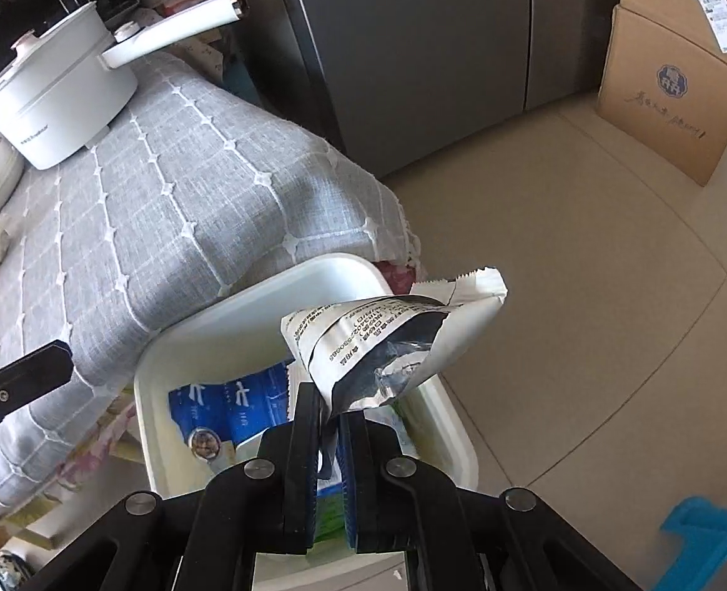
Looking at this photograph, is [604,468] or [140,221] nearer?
[140,221]

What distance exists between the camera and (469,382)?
500 millimetres

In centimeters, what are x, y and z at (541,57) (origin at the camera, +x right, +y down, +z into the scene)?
(36.0, -46.1, 59.0)

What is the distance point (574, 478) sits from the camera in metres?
0.411

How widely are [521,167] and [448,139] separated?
0.158 m

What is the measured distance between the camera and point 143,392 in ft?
0.896

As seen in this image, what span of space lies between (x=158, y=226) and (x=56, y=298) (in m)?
0.131

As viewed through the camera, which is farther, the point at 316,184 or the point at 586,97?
the point at 586,97

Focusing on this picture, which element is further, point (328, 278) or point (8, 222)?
point (8, 222)

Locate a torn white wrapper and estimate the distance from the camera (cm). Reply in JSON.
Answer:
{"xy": [390, 348], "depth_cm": 9.3}

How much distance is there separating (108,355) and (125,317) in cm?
3.5

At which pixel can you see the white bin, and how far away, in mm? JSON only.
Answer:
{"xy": [457, 437], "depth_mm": 225}

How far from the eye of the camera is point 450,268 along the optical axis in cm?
58.7

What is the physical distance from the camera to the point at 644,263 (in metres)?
0.538

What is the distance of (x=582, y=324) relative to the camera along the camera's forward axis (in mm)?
511

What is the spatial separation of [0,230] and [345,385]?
0.531 metres

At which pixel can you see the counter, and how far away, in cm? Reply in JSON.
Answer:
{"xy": [176, 207], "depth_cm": 29.3}

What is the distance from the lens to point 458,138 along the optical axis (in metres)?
0.652

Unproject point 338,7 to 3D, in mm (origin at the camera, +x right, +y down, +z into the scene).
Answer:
(-21, -350, 372)

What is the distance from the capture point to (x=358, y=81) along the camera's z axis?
471 mm
